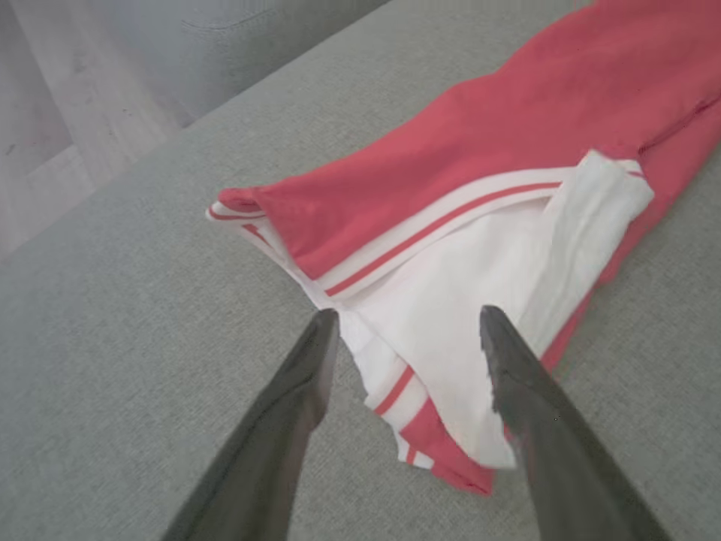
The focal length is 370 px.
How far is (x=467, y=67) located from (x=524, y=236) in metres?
0.150

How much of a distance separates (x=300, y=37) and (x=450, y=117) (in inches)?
13.79

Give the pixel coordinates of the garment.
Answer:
(528,113)

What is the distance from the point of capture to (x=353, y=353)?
0.156 m

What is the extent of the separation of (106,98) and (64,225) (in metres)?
0.967

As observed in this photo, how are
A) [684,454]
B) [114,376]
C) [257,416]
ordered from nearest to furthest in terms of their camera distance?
[257,416], [684,454], [114,376]

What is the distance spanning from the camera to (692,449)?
0.408 feet

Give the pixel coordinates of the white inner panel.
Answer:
(453, 300)

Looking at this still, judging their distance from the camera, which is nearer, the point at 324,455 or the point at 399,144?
the point at 324,455

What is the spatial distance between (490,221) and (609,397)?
91 millimetres

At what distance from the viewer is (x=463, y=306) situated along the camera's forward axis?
0.493ft

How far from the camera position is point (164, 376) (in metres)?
0.189

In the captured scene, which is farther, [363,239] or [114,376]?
[114,376]

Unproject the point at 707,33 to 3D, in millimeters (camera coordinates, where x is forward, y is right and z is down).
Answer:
(194, 209, -146)

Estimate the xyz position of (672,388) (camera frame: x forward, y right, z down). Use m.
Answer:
(0.134, 0.131, 0.050)

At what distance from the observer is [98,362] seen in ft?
0.669

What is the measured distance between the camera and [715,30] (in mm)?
195

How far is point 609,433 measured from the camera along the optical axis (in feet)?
0.436

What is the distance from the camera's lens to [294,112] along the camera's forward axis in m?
0.267
